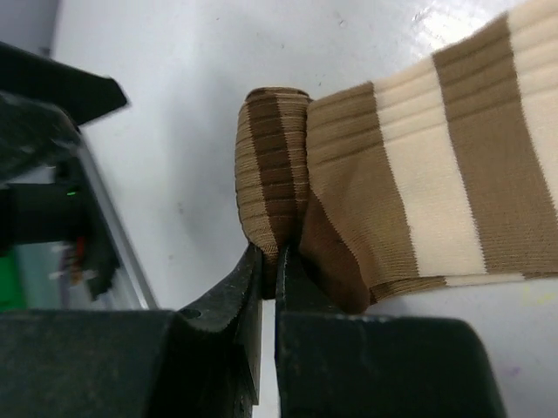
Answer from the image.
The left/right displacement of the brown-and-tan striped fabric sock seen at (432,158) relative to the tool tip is five centimetres to the right.
